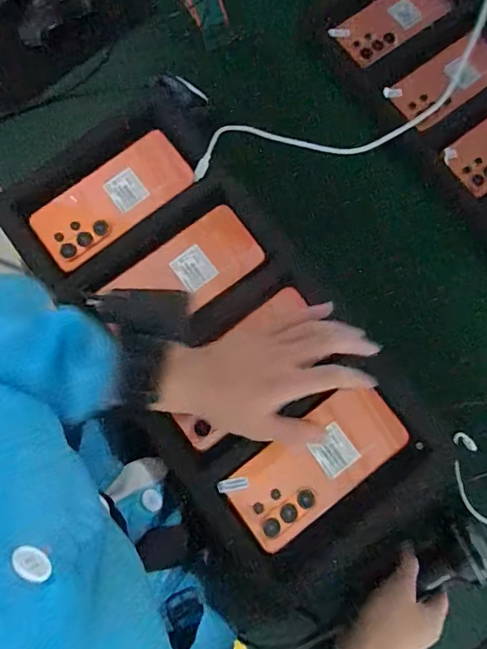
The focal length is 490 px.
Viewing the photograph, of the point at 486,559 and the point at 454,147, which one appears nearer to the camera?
the point at 486,559

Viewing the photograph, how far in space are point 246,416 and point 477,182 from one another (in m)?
0.432

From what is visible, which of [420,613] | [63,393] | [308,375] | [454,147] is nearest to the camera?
[63,393]

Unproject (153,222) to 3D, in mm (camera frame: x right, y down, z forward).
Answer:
(-94, -107, 509)

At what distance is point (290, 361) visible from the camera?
39.9 cm

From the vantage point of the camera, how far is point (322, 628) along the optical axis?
1.654 feet

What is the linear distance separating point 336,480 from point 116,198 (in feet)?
1.160

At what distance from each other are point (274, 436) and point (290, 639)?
0.769 feet

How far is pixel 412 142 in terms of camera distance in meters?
0.583

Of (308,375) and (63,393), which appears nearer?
(63,393)

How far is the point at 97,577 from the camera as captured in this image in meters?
0.292

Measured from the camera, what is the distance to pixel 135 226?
0.507m

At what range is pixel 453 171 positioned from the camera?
23.42 inches

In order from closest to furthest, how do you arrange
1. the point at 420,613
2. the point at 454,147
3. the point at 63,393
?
the point at 63,393
the point at 420,613
the point at 454,147

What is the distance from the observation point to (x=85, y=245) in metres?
0.503

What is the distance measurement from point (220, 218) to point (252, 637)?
0.774 meters

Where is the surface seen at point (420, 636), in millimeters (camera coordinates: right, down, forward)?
(157, 274, 452)

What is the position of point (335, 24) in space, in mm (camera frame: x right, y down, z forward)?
(124, -405, 624)

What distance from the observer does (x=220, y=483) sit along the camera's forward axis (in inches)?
18.51

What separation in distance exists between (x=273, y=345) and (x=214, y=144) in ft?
0.702

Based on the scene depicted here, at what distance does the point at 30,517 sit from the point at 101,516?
6.9cm

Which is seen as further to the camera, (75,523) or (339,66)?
(339,66)

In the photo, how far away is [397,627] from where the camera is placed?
0.445m
